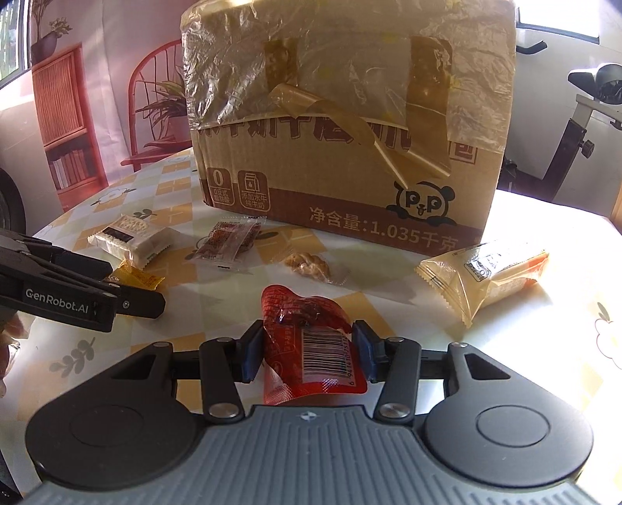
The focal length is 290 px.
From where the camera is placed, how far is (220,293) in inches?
8.06

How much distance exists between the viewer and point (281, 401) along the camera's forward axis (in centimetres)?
10.2

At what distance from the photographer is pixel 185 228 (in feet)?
0.935

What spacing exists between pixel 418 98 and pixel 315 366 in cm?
17.1

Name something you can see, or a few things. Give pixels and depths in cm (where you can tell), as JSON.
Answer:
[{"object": "red snack packet", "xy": [307, 342], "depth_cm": 12.1}, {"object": "pale yellow packet", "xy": [486, 268], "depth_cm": 16.7}, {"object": "exercise bike", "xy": [583, 117]}]

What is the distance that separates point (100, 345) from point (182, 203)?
222 mm

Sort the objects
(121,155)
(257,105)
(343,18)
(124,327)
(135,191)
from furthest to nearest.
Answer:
1. (121,155)
2. (135,191)
3. (257,105)
4. (124,327)
5. (343,18)

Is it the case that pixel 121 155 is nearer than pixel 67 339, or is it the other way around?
pixel 67 339

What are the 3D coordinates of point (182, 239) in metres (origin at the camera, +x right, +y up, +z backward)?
(-0.125, 0.017, -0.268)

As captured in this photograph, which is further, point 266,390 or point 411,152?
point 411,152

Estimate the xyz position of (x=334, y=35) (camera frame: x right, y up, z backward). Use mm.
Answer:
(18, 153, -158)

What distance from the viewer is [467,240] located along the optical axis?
20.0cm

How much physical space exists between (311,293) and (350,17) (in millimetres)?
196

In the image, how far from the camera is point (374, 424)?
5.2cm

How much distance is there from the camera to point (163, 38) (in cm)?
57.8

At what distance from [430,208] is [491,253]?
58 mm

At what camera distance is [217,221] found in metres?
0.294

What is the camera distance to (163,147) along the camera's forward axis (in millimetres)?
775
